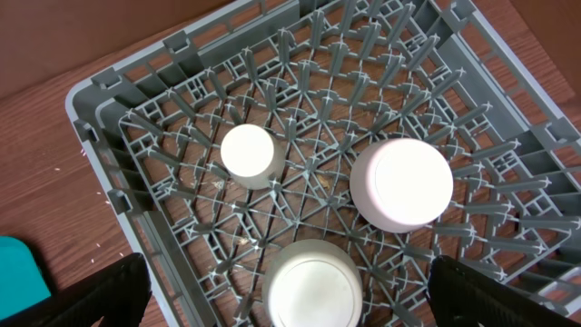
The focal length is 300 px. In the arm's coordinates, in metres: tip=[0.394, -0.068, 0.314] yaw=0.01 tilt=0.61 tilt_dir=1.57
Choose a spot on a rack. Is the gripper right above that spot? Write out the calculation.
Rack: pixel (100, 118)
Going straight down, the gripper lands at: (287, 228)
Gap right in the picture ≈ -0.249 m
Gap up in the picture ≈ 0.141 m
Picture right, in the arm's axes = (cos(yaw), sin(yaw)) = (cos(0.01), sin(0.01)) = (1.000, 0.010)
Picture up, in the arm's axes = (-sin(yaw), cos(yaw)) = (-0.010, 1.000)
Move = gap right * picture right + gap up * picture up = -0.249 * (1.000, 0.010) + 0.141 * (-0.010, 1.000) = (-0.250, 0.139) m
New position = tip + move = (0.394, -0.068) + (-0.250, 0.139) = (0.144, 0.071) m
Length of the move = sqrt((-0.250)^2 + 0.139^2) = 0.286 m
Lined up (within 0.02 m)? 0.286 >= 0.02, so no
